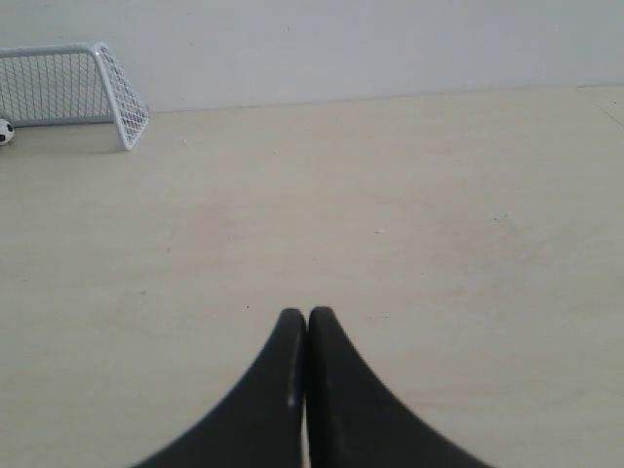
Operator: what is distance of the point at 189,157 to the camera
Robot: 56.0 cm
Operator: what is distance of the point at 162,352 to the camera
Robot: 33.3 cm
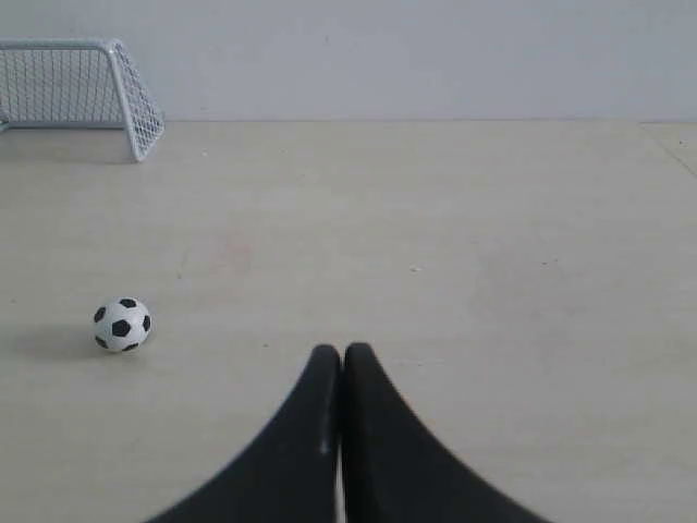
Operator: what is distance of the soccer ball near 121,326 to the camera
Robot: 33.8 cm
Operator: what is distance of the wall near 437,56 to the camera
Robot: 61.5 cm
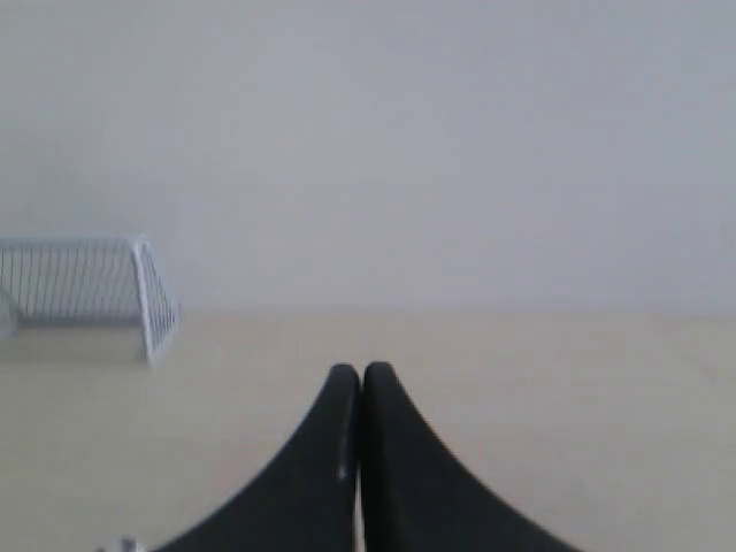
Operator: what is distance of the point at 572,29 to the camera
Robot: 58.2 cm
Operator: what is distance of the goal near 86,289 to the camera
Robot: 66.4 cm
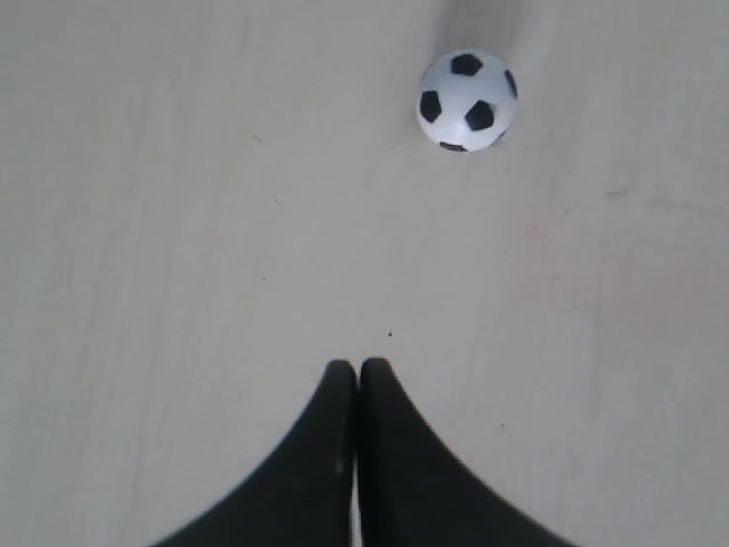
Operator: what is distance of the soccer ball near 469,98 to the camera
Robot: 18.4 cm
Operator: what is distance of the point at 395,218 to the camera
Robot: 22.0 cm
